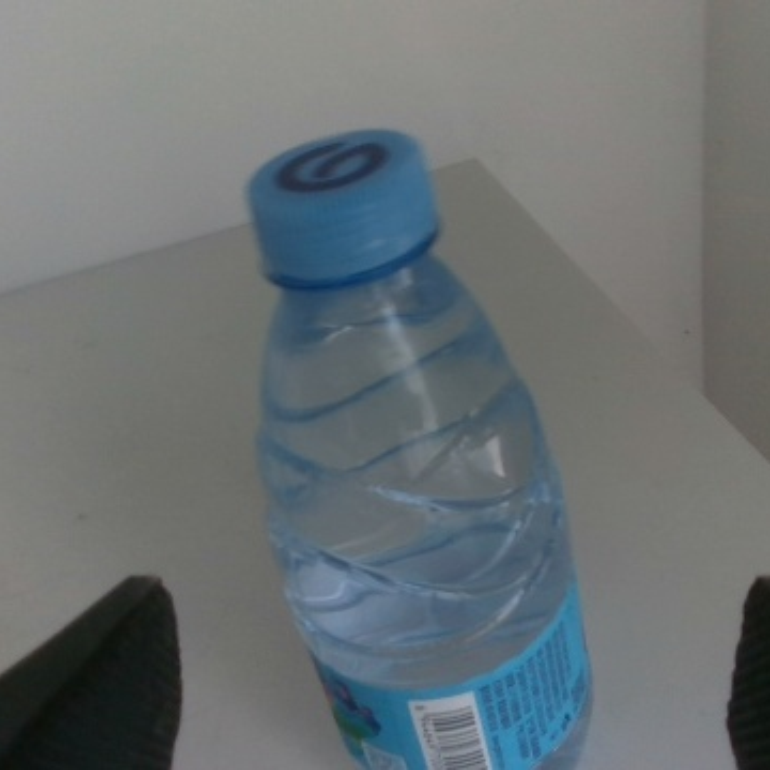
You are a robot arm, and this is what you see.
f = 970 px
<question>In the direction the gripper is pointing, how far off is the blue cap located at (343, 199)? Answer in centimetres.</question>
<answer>5.3 cm</answer>
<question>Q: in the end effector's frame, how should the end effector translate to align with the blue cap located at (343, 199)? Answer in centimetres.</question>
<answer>Left by 1.7 cm and up by 4.5 cm</answer>
